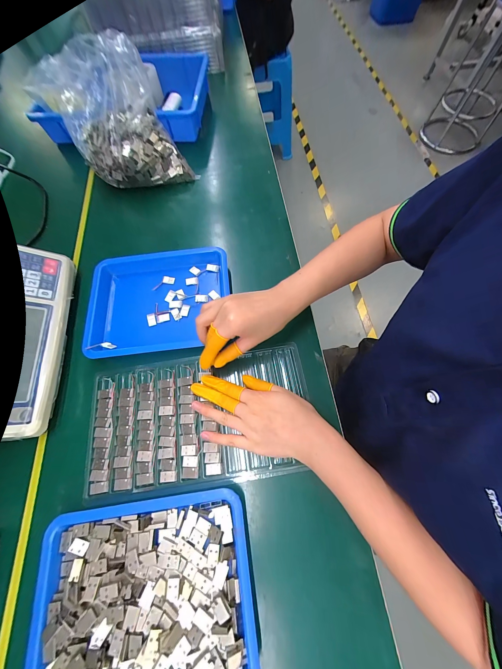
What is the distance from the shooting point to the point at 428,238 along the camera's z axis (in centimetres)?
26.0

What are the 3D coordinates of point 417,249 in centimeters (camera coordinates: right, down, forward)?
(19.0, -9.8, 27.9)

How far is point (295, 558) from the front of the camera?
278 millimetres

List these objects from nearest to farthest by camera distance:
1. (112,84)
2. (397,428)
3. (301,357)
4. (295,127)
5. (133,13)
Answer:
1. (397,428)
2. (301,357)
3. (112,84)
4. (133,13)
5. (295,127)

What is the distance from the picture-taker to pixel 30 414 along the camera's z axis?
12.19 inches

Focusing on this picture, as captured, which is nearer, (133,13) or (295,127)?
(133,13)

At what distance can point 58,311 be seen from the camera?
36.4cm

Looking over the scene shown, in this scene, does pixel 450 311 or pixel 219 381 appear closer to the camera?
pixel 450 311

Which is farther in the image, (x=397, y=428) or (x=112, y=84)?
(x=112, y=84)

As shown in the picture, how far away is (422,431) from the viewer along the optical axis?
203 millimetres

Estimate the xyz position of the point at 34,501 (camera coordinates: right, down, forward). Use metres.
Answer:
(-0.272, 0.210, 0.307)

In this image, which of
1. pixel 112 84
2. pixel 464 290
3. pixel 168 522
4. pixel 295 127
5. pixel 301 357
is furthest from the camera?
pixel 295 127

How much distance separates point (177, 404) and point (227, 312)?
0.492 feet

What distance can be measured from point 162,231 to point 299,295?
34.1 centimetres

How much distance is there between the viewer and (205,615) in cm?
24.0

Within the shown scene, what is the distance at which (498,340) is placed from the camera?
6.36 inches

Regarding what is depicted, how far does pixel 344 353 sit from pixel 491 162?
390mm

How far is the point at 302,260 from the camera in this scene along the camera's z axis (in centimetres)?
154.0

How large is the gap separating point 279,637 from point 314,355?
305mm

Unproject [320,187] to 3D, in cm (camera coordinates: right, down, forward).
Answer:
(43.1, -91.6, 151.7)

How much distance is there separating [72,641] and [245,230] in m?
0.56

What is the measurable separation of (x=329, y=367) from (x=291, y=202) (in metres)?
1.32

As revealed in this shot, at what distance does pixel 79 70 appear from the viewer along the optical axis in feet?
1.38
